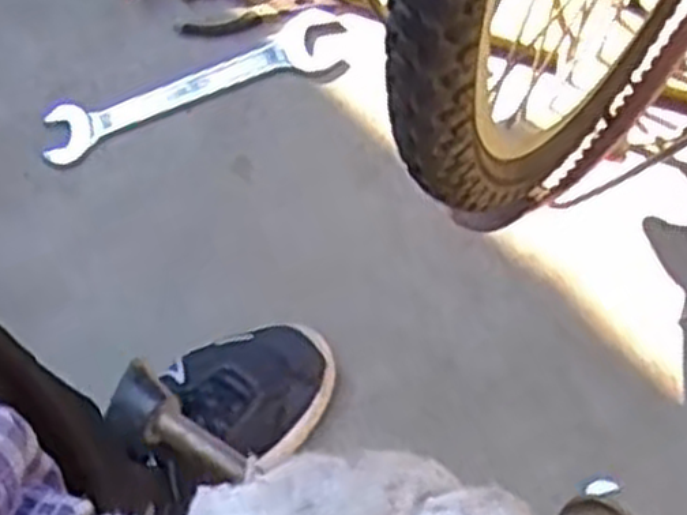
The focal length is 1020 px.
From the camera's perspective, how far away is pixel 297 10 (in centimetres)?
91.3

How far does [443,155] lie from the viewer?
1.544ft

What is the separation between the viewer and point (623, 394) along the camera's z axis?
2.552 feet

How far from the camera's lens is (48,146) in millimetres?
890

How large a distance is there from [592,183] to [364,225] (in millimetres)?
179

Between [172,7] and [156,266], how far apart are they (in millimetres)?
257

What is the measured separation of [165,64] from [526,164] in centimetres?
40.9

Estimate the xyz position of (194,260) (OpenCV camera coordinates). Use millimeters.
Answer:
(-123, 3, 836)

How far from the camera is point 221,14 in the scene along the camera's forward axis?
91.7cm

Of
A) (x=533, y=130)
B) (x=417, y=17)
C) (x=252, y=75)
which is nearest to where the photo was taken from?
(x=417, y=17)

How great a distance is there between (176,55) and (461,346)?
0.367m

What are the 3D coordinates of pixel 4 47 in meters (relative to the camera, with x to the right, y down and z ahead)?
(-0.316, -0.197, 0.916)

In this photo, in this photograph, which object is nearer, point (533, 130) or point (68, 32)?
point (533, 130)

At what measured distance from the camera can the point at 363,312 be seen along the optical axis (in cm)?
80.9

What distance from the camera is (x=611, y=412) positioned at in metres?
0.770

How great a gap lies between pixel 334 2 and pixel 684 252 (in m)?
0.363

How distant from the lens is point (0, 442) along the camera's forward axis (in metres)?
0.272

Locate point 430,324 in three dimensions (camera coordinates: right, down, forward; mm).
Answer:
(65, 51, 803)

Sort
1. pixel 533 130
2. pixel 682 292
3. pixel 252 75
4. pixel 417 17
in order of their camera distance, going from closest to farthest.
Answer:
pixel 417 17
pixel 533 130
pixel 682 292
pixel 252 75

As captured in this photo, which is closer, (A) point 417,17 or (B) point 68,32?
(A) point 417,17

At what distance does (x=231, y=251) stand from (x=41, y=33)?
0.291 meters

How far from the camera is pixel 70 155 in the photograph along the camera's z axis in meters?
0.888
